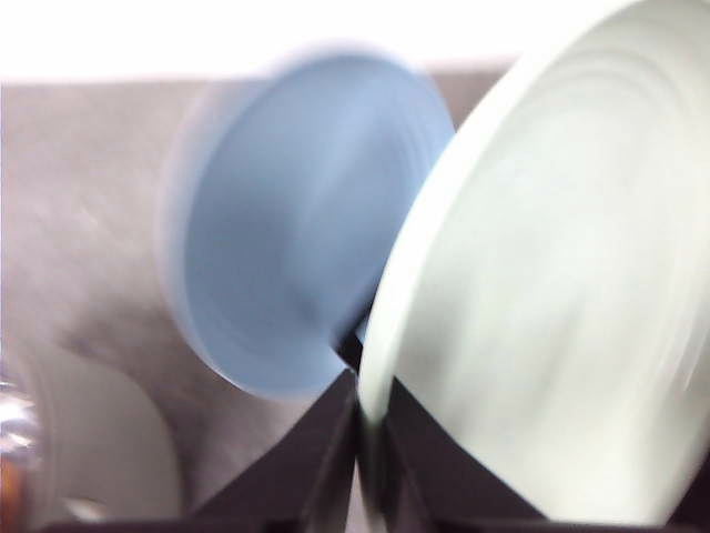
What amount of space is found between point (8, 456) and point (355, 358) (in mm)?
248

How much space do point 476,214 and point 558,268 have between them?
5.4 centimetres

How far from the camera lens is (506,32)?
17.25 inches

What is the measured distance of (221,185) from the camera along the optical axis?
25.2cm

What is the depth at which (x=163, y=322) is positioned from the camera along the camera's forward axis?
1.474ft

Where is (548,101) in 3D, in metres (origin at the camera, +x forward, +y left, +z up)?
(0.139, -0.051, 0.045)

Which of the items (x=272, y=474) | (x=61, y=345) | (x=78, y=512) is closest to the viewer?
(x=272, y=474)

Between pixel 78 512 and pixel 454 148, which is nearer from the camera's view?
pixel 454 148

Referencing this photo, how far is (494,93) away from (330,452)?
8.4cm

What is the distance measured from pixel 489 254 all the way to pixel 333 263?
0.576 ft

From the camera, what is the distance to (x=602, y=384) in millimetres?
213

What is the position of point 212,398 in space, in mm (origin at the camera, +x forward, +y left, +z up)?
(398, 120, -105)

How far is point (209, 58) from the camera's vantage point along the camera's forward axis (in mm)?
581

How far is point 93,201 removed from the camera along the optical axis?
1.841ft

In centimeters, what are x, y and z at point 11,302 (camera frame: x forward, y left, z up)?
(51.5, 36.1, -3.8)

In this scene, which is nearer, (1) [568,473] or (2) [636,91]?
(2) [636,91]

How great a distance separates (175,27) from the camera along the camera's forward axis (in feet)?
1.81

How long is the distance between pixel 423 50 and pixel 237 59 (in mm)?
222

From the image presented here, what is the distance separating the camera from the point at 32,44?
0.65 metres

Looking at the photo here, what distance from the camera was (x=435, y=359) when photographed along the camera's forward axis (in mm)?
155

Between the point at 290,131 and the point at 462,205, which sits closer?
the point at 462,205

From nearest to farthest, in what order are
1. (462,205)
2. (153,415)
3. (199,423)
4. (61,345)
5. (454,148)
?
(454,148) < (462,205) < (153,415) < (199,423) < (61,345)

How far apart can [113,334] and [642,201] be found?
0.43 meters
